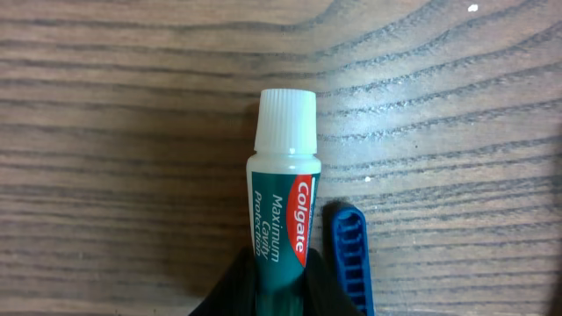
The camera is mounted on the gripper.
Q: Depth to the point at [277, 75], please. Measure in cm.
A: 9.5 cm
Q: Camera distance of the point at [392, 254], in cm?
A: 9.9 cm
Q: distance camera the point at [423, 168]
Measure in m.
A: 0.097 m
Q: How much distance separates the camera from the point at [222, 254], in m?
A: 0.099 m
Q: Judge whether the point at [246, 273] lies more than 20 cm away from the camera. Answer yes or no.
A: No
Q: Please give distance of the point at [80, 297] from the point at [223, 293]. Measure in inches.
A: 2.9 in
